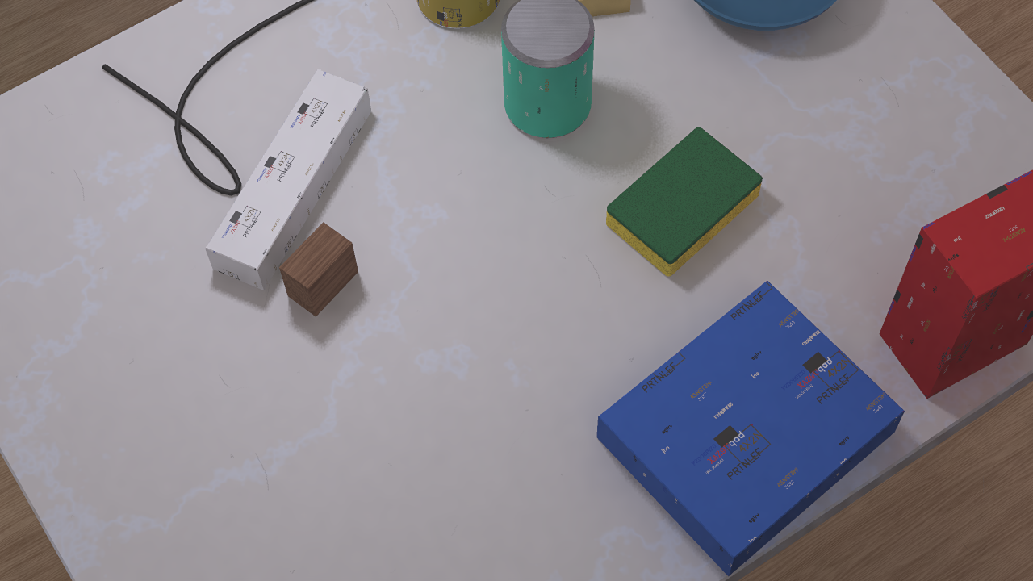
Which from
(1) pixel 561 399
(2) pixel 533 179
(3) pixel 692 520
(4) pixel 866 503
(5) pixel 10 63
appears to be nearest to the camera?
(3) pixel 692 520

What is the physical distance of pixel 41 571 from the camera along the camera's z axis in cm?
212.3

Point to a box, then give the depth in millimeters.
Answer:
(289,180), 1347 millimeters

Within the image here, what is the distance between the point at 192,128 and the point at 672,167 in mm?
404

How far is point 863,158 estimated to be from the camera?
1.39 m

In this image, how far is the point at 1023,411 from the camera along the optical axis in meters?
2.20

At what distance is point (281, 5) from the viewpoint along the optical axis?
1474mm

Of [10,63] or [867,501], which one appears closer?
[867,501]

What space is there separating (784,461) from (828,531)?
3.109 feet

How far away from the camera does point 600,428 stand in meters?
1.25

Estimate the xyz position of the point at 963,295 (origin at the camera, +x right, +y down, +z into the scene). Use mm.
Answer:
(308, 4, 1155)

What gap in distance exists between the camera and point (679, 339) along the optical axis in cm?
131.6

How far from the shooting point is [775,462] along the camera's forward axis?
48.10 inches

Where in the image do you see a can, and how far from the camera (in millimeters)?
(547, 65), 1309 millimeters

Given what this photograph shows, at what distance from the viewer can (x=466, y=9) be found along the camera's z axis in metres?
1.43

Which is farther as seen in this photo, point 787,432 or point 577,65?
point 577,65

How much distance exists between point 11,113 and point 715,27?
609 millimetres

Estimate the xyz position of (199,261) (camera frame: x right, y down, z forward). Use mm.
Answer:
(-257, -23, 1355)

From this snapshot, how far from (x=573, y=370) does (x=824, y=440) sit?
0.20m
